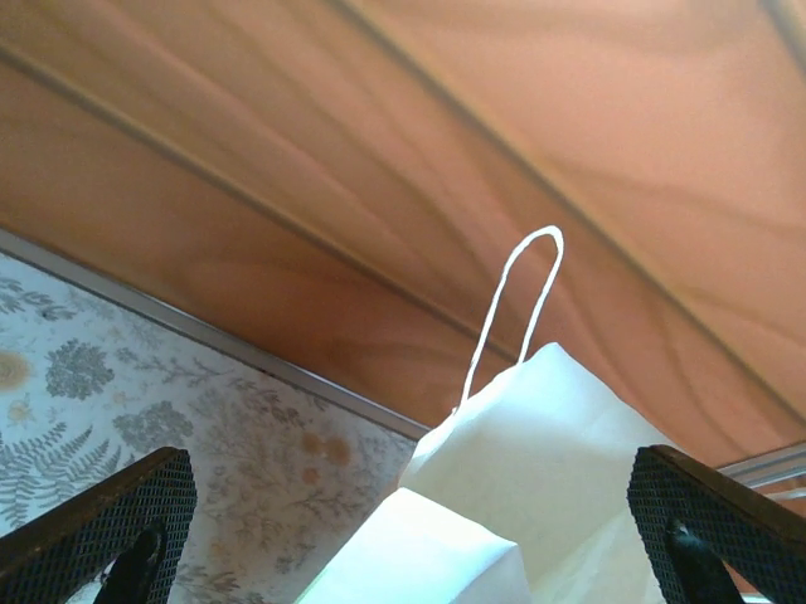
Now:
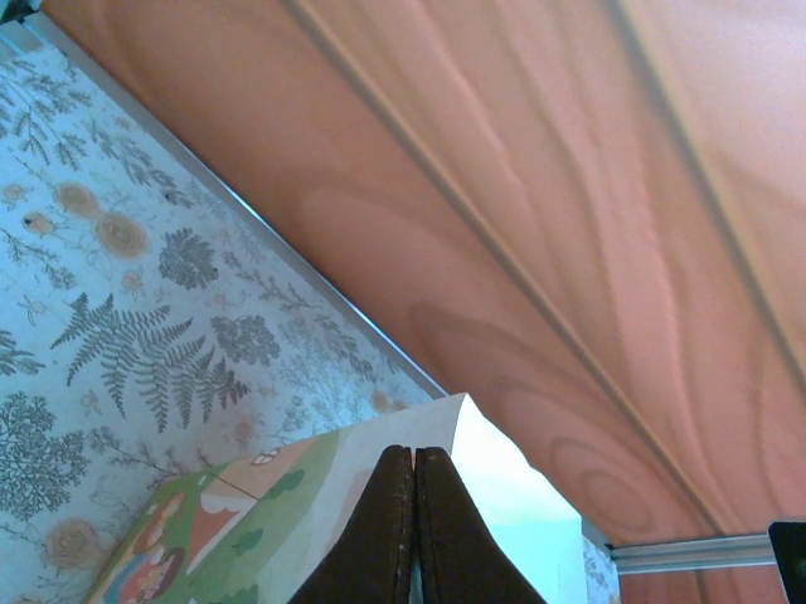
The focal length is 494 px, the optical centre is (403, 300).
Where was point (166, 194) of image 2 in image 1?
[44, 313]
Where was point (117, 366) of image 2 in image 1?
[17, 498]
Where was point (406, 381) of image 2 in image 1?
[338, 414]
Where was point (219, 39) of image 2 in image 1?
[51, 157]
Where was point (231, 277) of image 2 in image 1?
[128, 372]
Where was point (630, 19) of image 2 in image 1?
[412, 58]
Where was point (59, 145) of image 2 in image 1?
out of view
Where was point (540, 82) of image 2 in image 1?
[356, 129]
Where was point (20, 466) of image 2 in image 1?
out of view
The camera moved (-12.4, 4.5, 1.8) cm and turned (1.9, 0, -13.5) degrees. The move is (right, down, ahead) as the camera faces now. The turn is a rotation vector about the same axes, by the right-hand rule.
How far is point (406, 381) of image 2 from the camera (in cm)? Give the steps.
Match in image 1: (338, 414)
Lens distortion: small
With the camera's turn undone = (338, 414) rotated by (-1.9, 0, 13.5) degrees = (311, 413)
Disparity in x = 311 - 406 = -95 px
Pixels from centre = 311 - 403 = -92 px
Depth = (focal length × move right - pixels from centre × move ahead) / disparity = (494 × (-12.4) - (-92) × 1.8) / (-95) = (-6125.6 - (-165.6)) / (-95) = -5960 / (-95) = 62.7 cm
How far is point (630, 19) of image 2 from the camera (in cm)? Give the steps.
Match in image 1: (412, 58)
Lens distortion: small
With the camera's turn undone = (412, 58) rotated by (-1.9, 0, 13.5) degrees = (465, 86)
Disparity in x = 465 - 630 = -165 px
Pixels from centre = 465 - 403 = 62 px
Depth = (focal length × move right - pixels from centre × move ahead) / disparity = (494 × (-12.4) - 62 × 1.8) / (-165) = (-6125.6 - 111.6) / (-165) = -6237.2 / (-165) = 37.8 cm
